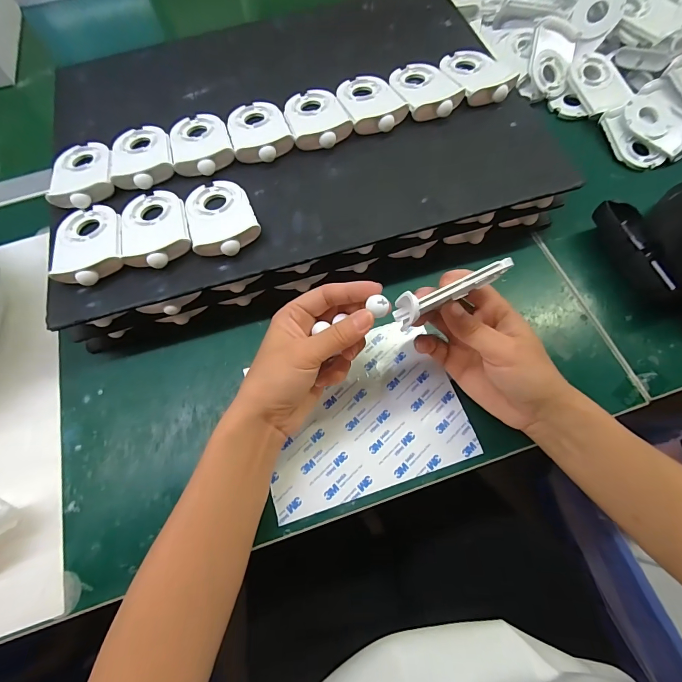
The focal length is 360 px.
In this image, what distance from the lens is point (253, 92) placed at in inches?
15.88

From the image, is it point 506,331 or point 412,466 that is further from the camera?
point 412,466

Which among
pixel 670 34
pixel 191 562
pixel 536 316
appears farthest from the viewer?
pixel 670 34

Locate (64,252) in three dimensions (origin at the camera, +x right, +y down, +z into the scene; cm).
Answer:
(-24.4, -7.8, 32.2)

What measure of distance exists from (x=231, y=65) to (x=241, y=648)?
711mm

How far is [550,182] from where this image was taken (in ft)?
1.09

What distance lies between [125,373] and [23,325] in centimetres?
12.9

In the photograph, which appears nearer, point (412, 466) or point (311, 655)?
point (412, 466)

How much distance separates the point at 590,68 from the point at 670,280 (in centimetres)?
30.6

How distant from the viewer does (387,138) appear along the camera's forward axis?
0.37m

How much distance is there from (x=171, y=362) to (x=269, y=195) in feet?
0.60

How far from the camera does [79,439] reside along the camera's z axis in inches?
12.74

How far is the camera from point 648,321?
33.9cm

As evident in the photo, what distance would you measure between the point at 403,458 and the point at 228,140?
1.143 ft

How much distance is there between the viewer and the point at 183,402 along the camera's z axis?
33.2 cm

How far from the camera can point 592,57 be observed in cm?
45.2

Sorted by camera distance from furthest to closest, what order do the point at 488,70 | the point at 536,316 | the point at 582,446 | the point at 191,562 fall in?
the point at 488,70, the point at 536,316, the point at 582,446, the point at 191,562

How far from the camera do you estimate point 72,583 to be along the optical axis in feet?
0.91

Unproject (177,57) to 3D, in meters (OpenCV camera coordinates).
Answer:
(-0.194, -0.337, 0.433)

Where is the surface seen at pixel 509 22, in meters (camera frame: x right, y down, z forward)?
(0.224, -0.423, 0.485)

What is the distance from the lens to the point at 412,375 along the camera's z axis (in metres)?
0.33

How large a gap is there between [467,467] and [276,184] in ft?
1.01

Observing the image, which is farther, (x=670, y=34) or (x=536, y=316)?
(x=670, y=34)
